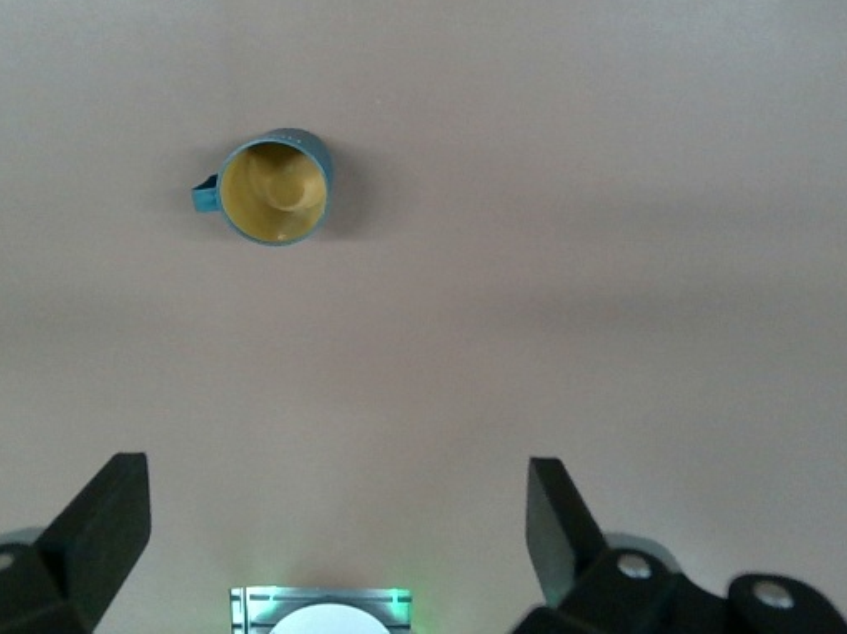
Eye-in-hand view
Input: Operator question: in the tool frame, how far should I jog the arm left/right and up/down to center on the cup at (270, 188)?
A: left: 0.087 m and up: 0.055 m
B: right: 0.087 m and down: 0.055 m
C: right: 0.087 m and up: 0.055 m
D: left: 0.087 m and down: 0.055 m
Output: A
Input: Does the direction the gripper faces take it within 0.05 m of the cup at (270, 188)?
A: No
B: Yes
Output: A
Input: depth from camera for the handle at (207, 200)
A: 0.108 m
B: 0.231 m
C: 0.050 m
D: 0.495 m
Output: D
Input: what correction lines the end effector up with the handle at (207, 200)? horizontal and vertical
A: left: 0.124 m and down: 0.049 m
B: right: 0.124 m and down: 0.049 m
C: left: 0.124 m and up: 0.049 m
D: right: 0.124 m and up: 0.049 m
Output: C
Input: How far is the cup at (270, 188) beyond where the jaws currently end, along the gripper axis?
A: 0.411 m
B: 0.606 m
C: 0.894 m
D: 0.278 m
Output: A
